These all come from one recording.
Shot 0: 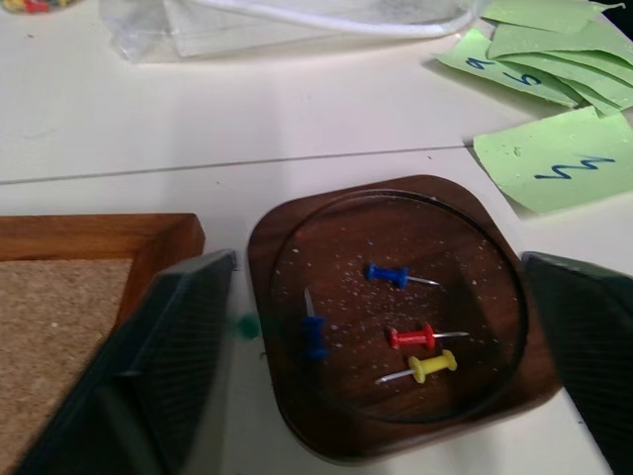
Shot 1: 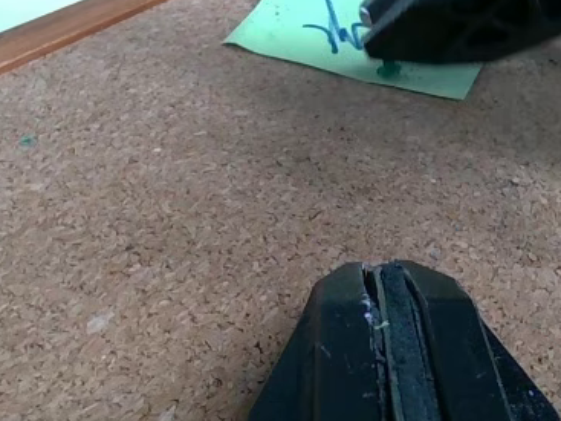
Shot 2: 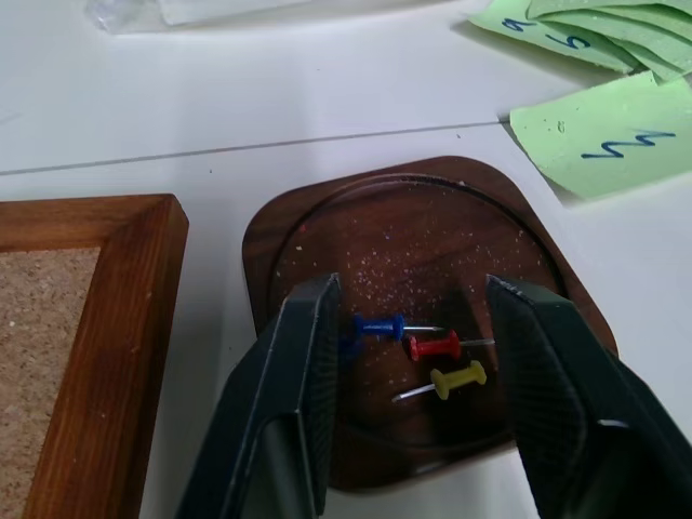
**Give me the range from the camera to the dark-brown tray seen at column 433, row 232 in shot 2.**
~13.2 centimetres

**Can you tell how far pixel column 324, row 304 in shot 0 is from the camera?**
~12.6 centimetres

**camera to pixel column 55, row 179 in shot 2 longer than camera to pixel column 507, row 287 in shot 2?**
yes

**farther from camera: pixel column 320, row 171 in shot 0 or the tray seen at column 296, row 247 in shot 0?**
pixel column 320, row 171 in shot 0

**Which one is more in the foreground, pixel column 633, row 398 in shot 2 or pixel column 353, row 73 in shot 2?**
pixel column 633, row 398 in shot 2

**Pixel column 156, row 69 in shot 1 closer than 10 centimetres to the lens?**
no

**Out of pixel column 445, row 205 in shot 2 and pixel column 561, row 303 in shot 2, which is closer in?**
pixel column 561, row 303 in shot 2

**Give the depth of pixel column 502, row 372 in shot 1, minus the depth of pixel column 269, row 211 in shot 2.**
-6.6 centimetres

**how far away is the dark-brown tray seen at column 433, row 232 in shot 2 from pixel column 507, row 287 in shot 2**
~3.8 centimetres

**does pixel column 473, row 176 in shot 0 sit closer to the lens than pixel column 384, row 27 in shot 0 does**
yes

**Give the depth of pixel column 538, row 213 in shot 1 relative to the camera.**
~13.2 centimetres

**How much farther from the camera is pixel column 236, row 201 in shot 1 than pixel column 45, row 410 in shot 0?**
3.2 centimetres

